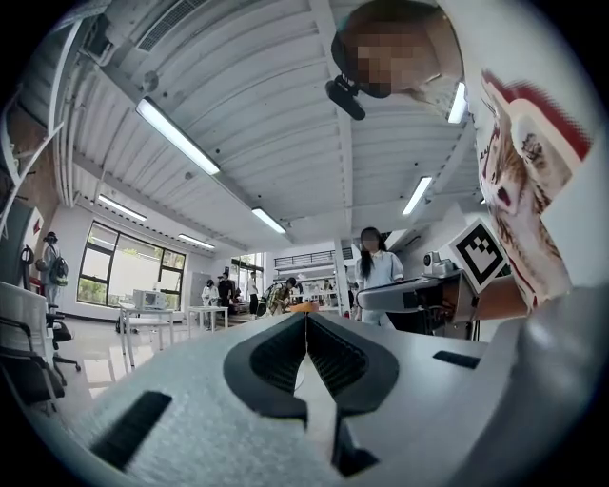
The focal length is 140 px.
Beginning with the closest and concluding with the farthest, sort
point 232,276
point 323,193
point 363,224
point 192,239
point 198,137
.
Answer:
point 198,137
point 323,193
point 192,239
point 363,224
point 232,276

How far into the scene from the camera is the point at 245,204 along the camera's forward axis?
2602mm

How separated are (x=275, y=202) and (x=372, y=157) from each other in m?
2.062

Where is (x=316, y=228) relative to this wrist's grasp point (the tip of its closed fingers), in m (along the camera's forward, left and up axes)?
(4.317, -0.329, 0.515)

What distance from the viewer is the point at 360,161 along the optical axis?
2.104 m

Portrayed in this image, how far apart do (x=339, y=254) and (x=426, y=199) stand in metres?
2.734

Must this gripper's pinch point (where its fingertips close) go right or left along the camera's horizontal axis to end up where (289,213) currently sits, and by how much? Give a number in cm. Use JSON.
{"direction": "left", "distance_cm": 39.5}

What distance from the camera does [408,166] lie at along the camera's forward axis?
2153mm

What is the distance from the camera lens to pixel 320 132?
1.633m

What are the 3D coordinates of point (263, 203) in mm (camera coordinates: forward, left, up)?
(2980, 915, 878)

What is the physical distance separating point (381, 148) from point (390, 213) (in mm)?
2423

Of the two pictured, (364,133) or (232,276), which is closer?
(364,133)

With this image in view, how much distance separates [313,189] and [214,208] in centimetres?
227.5

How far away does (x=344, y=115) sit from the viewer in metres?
1.269

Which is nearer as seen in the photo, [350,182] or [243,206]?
[350,182]

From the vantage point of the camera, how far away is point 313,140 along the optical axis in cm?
173.8

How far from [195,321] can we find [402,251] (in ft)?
28.501

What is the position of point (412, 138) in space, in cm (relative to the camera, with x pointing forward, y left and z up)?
(160.5, -163.8, 161.6)

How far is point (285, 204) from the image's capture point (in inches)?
122.43

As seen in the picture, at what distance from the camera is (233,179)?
223.1 centimetres

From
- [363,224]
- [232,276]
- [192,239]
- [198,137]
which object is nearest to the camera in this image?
[198,137]

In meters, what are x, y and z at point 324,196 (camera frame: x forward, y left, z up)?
(2.968, -0.394, 1.009)

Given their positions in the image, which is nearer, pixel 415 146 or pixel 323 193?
pixel 415 146

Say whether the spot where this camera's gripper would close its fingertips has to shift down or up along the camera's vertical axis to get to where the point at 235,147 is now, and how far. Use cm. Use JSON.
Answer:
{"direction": "up", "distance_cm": 140.5}

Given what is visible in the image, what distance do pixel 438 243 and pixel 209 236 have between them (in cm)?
745.8

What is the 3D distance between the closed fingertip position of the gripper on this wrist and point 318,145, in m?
2.253

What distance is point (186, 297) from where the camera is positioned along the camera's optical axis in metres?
4.094
